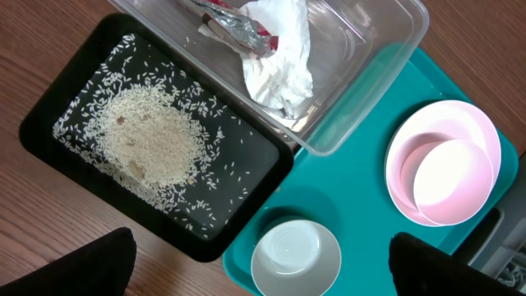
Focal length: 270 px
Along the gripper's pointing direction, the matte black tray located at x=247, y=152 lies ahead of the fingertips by 25 cm.
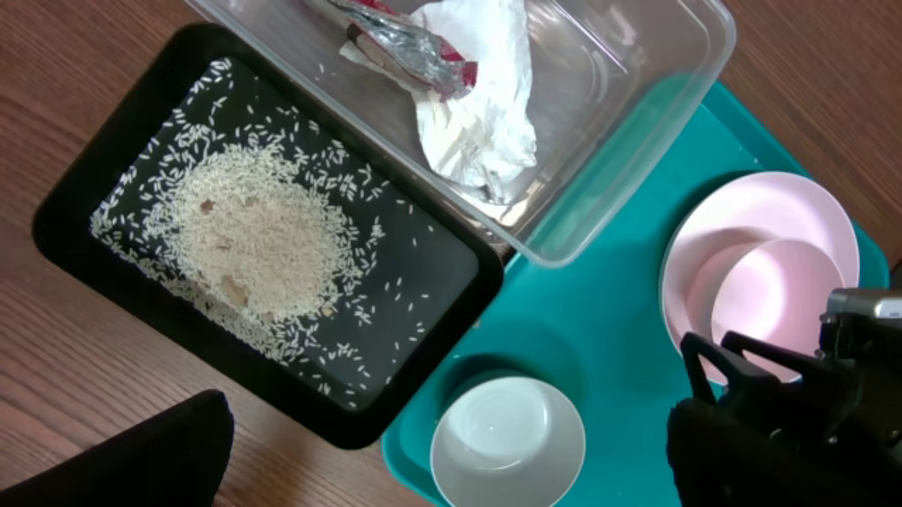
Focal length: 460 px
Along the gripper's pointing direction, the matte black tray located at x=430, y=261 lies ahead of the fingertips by 25 cm.
